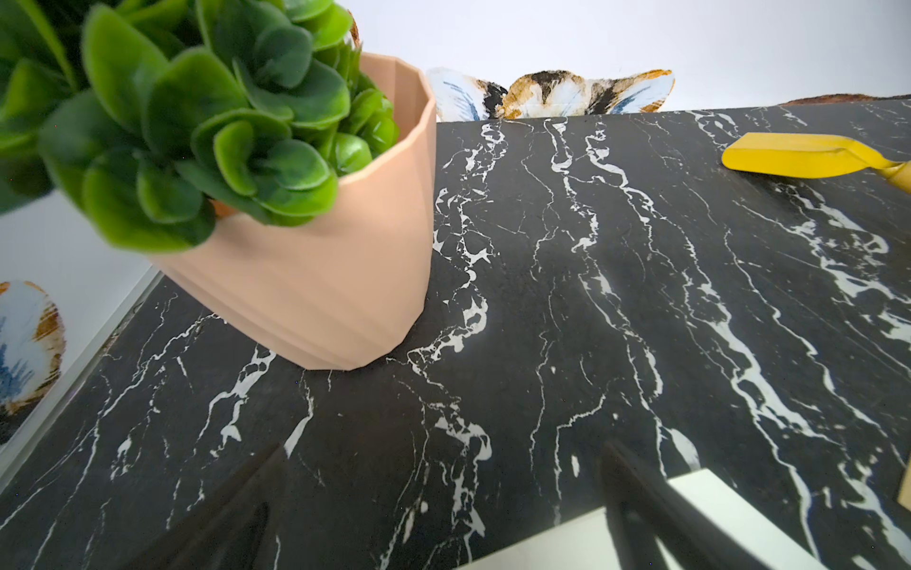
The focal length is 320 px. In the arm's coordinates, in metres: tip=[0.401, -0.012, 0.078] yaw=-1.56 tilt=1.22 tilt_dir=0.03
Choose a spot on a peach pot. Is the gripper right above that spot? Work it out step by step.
Peach pot: at (320, 246)
Where the gripper would land: (453, 504)
Gap right in the picture ≈ -0.039 m
Gap up in the picture ≈ 0.049 m
Picture right, in the arm's axes = (cos(yaw), sin(yaw)) = (cos(-1.56), sin(-1.56)) = (0.011, -1.000)
Picture up, in the arm's axes = (-sin(yaw), cos(yaw)) = (1.000, 0.011)
Move = gap right × picture right + gap up × picture up = -0.039 × (0.011, -1.000) + 0.049 × (1.000, 0.011) = (0.049, 0.040) m
Goal = tip + move = (0.401, -0.012) + (0.049, 0.040) = (0.450, 0.028) m
Length of the move = √(0.049² + 0.040²) = 0.063 m
Lined up (within 0.02 m)? 0.063 ≥ 0.02, so no
